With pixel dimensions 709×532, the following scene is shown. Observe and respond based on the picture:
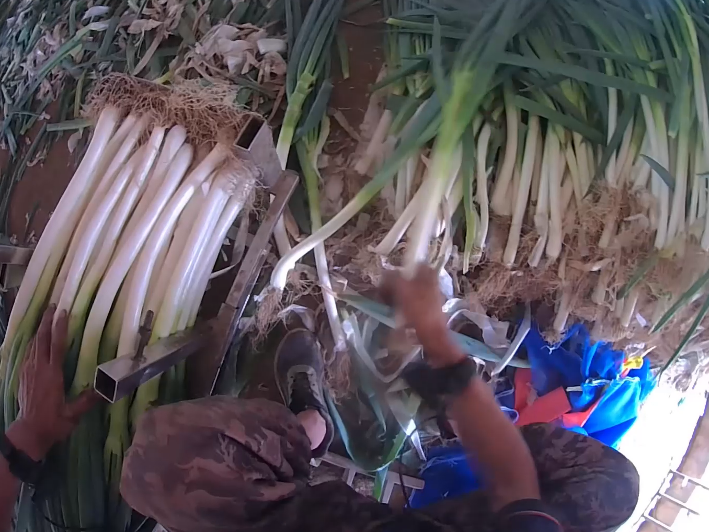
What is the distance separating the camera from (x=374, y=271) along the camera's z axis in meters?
0.59

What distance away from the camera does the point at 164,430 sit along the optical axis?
0.21 metres

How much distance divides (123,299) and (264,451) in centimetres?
25.4

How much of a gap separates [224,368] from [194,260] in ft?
1.12

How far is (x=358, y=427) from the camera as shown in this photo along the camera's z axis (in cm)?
65.2

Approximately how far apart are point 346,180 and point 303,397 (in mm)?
453

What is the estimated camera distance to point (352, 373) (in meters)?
0.66

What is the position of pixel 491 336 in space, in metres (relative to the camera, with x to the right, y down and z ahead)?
(0.315, 0.164, 0.683)

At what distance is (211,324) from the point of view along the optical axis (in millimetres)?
454

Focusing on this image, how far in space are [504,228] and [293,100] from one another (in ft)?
1.70

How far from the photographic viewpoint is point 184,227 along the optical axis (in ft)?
1.22

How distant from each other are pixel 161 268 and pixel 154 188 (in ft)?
0.34

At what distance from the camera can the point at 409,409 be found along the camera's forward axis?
2.145ft

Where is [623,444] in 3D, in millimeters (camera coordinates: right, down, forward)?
(1115, 761, 824)

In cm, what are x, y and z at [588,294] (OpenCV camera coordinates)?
(53.1, 6.7, 59.1)

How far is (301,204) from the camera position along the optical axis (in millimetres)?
650

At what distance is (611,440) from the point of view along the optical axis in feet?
2.09

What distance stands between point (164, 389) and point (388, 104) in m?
0.69
